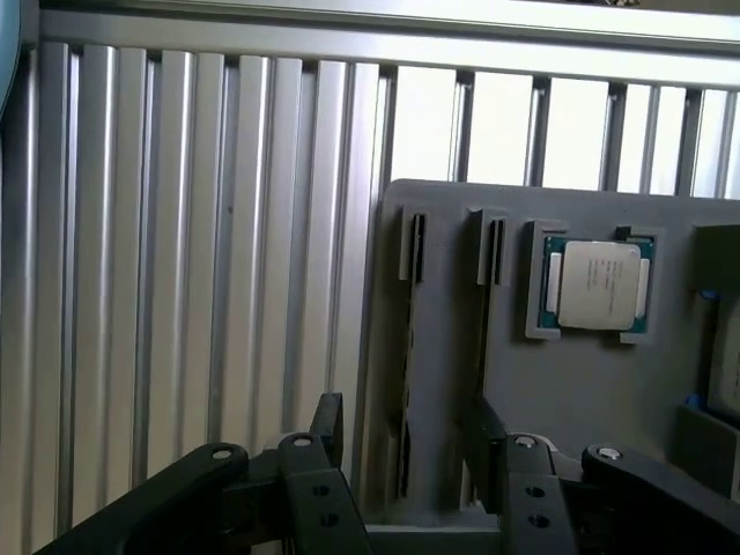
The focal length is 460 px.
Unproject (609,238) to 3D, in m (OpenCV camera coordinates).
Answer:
(0.123, -0.022, 0.231)

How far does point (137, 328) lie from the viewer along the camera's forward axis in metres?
0.24

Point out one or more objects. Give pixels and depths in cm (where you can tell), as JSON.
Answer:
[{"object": "ram", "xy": [406, 347]}, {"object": "grey holder tray", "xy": [578, 393], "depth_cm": 23.5}, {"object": "processor chip", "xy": [596, 283], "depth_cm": 21.8}]

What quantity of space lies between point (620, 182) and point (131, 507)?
0.25m

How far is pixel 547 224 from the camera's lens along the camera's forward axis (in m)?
0.22

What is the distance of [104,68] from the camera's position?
234 millimetres

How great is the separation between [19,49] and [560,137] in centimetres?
25.9

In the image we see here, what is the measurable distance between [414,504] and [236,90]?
237 mm

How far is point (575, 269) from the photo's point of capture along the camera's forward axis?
8.56 inches

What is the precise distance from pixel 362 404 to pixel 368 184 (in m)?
0.12

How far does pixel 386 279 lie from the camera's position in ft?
0.78

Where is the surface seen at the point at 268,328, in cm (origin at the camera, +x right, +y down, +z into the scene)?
(-5.3, 2.5, 24.2)

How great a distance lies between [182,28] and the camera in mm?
233

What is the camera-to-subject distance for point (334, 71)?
0.23 meters

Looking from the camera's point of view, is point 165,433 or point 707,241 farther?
point 165,433

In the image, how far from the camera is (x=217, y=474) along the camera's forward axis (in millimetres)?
92
